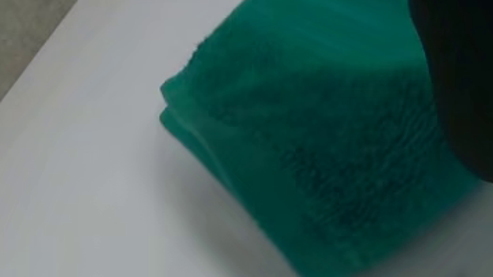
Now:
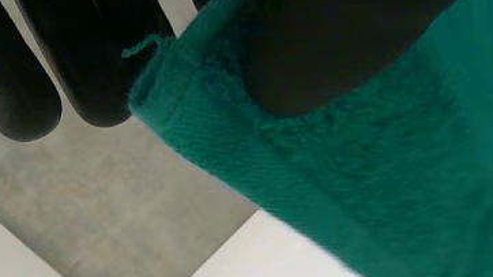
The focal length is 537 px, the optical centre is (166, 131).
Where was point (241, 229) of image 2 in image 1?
[38, 56]
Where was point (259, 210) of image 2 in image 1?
[55, 31]
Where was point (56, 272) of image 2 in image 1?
out of view
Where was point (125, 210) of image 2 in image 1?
out of view
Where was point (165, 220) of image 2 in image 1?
out of view
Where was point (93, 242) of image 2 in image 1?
out of view
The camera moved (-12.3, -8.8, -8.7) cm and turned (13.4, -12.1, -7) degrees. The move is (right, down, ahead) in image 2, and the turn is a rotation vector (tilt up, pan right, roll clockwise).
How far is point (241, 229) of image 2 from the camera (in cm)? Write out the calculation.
Match in image 1: (38, 56)
Lens distortion: small
Without the rotation = (38, 56) rotated by (-13.4, 12.1, 7) degrees = (157, 175)
Shift in x = 157 - 241 = -84 px
Pixels from centre = 157 - 166 = -9 px
Depth = (focal length * move right - pixels from centre * move ahead) / shift = (537 * (-12.3) - (-9) * (-8.7)) / (-84) = (-6605.1 - 78.3) / (-84) = -6683.4 / (-84) = 79.6 cm
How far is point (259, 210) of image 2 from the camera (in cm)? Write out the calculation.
Match in image 1: (55, 31)
Lens distortion: small
Without the rotation = (55, 31) rotated by (-13.4, 12.1, 7) degrees = (176, 153)
Shift in x = 176 - 259 = -83 px
Pixels from centre = 176 - 166 = 10 px
Depth = (focal length * move right - pixels from centre * move ahead) / shift = (537 * (-12.3) - 10 * (-8.7)) / (-83) = (-6605.1 - (-87)) / (-83) = -6518.1 / (-83) = 78.5 cm
